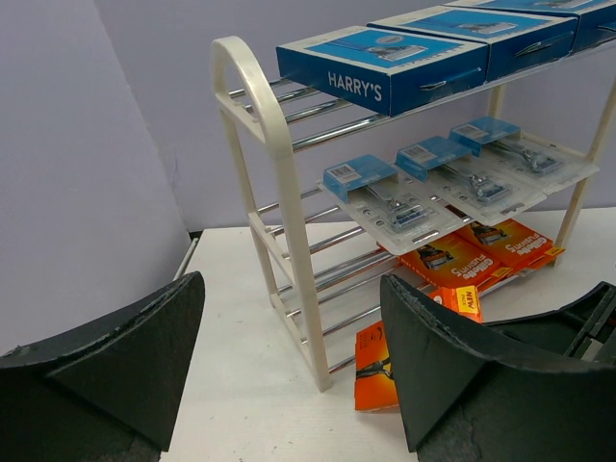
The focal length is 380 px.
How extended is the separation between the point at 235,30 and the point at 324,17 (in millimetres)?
140

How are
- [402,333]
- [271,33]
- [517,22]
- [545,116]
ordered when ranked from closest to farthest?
[402,333] < [517,22] < [271,33] < [545,116]

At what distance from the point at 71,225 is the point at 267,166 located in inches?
13.99

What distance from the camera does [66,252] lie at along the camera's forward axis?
1.606ft

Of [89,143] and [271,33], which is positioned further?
[271,33]

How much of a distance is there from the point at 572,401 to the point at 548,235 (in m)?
0.75

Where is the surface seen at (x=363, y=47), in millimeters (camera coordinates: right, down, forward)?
(56, -182, 365)

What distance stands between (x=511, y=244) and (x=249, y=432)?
477 millimetres

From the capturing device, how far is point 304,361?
546 mm

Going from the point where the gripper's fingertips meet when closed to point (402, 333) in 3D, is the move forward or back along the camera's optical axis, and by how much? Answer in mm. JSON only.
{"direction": "back", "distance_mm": 33}

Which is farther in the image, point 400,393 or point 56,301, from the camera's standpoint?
point 56,301

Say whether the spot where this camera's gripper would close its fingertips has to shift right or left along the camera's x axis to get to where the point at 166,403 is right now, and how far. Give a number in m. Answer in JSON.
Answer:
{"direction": "left", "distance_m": 0.035}

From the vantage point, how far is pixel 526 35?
336mm

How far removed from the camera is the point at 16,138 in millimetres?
422

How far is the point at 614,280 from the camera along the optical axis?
0.58 metres

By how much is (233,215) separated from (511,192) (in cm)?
53.7

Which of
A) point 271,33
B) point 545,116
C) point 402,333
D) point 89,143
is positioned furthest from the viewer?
point 545,116

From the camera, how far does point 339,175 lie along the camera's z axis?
522 millimetres

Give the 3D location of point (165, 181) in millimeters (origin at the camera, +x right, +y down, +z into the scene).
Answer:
(-282, -108, 757)

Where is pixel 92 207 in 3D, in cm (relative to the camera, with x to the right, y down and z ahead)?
(-30.9, -4.0, 54.4)

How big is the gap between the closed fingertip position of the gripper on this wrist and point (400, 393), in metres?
0.06

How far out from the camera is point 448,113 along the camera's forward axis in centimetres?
65.0

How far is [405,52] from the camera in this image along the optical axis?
0.34 metres

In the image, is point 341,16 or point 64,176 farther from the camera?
point 341,16

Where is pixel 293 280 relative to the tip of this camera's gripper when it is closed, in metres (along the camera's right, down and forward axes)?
(-0.008, 0.030, 0.243)

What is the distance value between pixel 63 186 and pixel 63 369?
1.689 feet

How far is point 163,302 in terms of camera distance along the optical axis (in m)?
0.11
